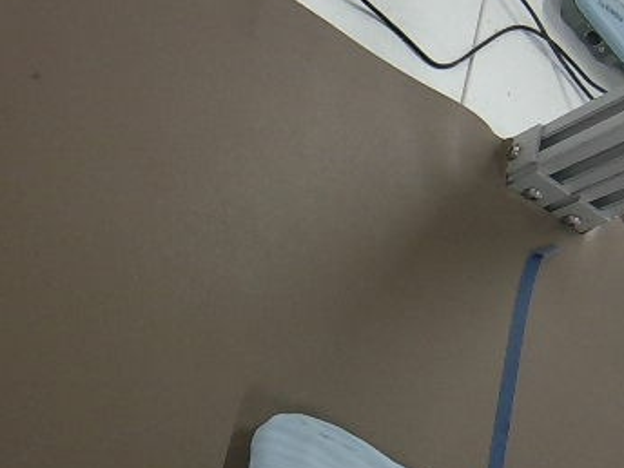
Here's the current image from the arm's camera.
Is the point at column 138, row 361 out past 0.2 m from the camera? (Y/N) Y.
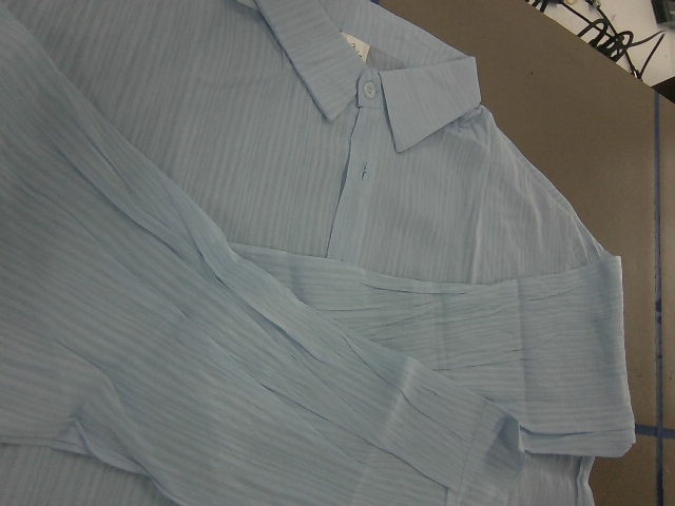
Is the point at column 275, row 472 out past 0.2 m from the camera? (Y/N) Y.
